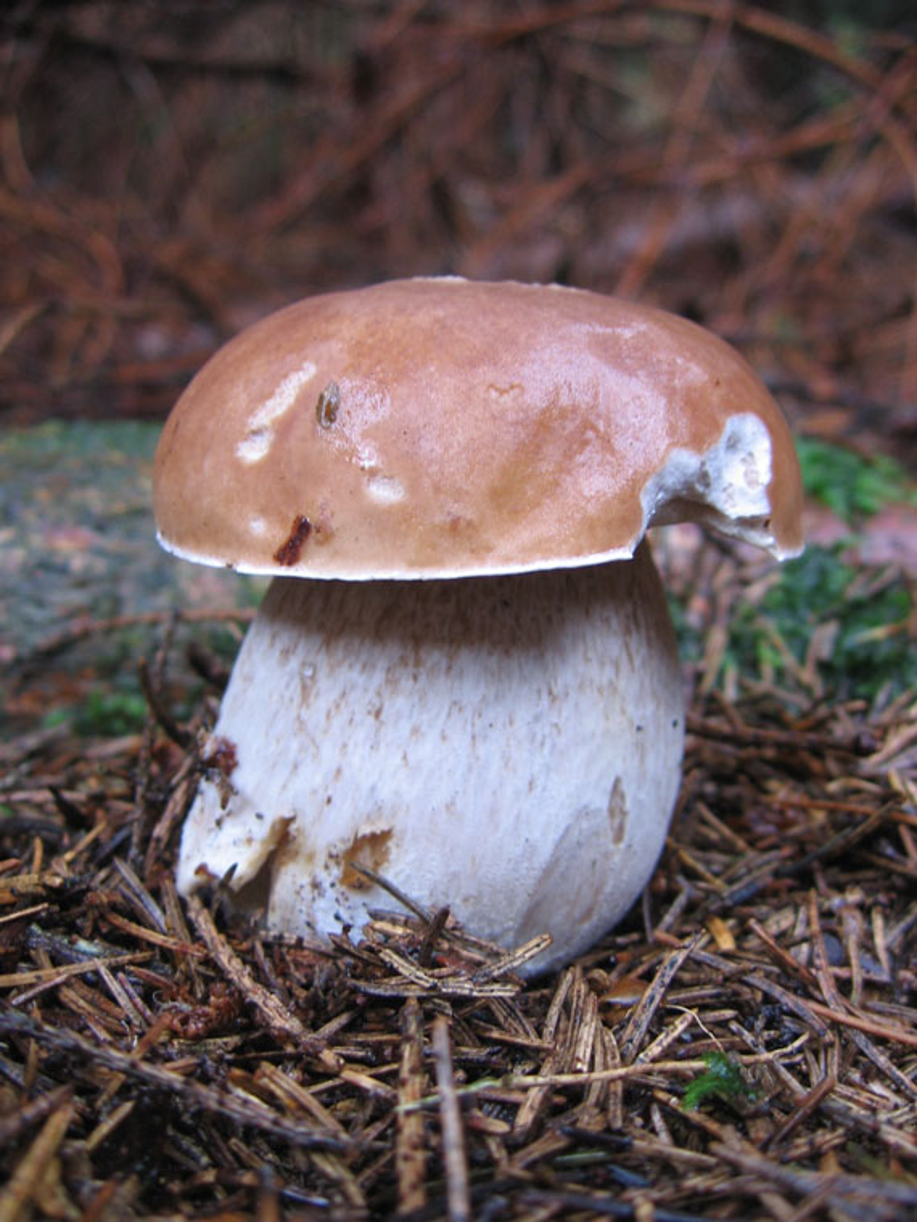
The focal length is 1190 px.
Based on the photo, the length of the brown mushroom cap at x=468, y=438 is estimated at 0.09m.
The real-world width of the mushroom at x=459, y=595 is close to 0.11m.
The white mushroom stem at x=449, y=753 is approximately 0.08m in width.
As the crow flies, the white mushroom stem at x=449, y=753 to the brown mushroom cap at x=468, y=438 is 0.06m.
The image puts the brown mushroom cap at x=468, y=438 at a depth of 0.17m.
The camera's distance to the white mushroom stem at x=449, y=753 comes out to 0.20m.
